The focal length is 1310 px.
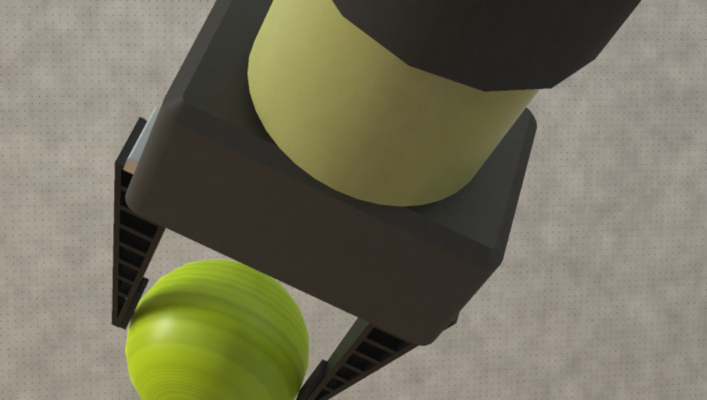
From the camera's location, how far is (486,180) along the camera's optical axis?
0.326 meters

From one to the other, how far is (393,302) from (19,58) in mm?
2119

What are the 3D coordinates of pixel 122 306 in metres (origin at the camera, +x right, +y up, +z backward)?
(-0.075, -0.034, -0.424)

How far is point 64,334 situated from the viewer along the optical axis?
2.431 metres

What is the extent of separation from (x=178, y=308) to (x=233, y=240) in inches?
3.38

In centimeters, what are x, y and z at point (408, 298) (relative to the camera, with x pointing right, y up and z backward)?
(1.4, -2.5, -33.1)

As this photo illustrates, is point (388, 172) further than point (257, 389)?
No

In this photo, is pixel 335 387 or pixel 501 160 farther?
pixel 335 387

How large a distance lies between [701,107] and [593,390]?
2.028 feet

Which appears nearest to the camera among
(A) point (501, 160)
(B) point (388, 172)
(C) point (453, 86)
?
(C) point (453, 86)

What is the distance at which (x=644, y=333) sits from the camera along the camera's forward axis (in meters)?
2.709

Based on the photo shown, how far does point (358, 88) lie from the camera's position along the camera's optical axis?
0.912 feet

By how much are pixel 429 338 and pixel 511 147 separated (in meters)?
0.054

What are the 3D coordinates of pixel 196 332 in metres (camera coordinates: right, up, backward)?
(-0.049, -0.041, -0.407)

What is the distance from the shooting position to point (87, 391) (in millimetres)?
2455

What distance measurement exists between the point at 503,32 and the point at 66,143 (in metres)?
2.205

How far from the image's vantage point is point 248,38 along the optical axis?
12.74 inches

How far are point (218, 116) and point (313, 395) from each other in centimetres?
14.4

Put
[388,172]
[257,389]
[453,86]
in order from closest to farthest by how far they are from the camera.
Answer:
[453,86], [388,172], [257,389]

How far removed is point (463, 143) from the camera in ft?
0.952

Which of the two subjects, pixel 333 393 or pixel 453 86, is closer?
pixel 453 86

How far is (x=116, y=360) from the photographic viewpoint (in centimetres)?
246.0

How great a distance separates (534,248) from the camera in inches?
103.40
